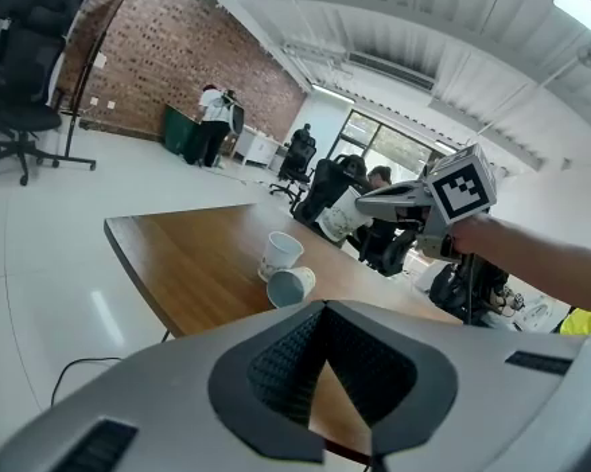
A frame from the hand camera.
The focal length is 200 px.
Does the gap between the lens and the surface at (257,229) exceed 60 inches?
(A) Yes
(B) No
(B) No
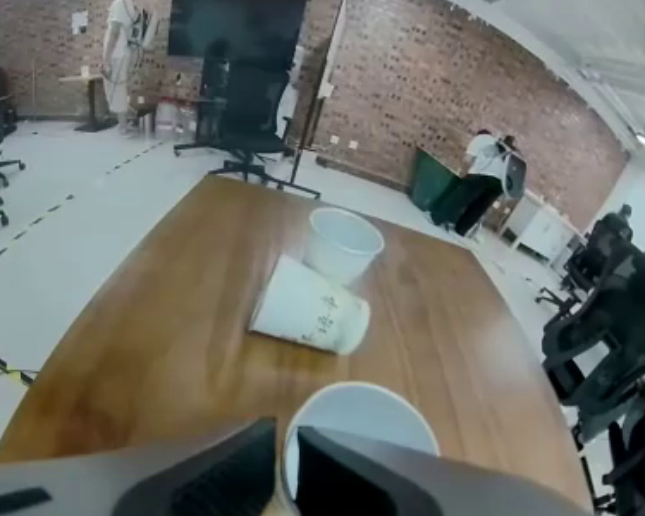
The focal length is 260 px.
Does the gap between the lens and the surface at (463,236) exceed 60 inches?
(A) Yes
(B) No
(A) Yes
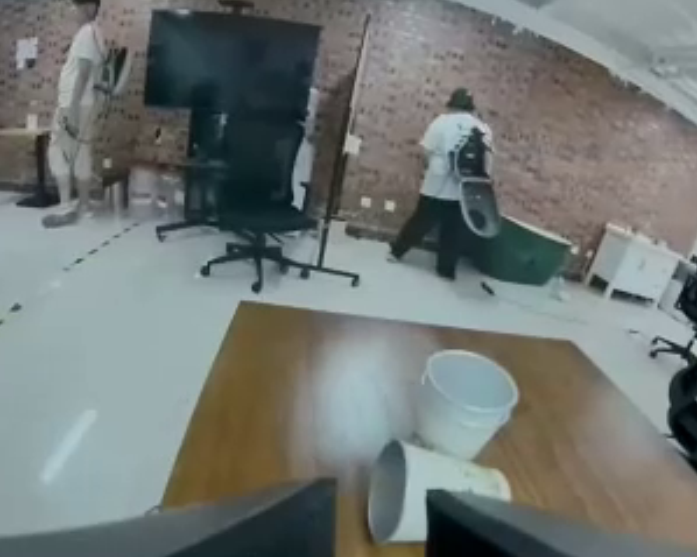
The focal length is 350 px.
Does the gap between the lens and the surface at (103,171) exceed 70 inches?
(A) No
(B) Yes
(B) Yes
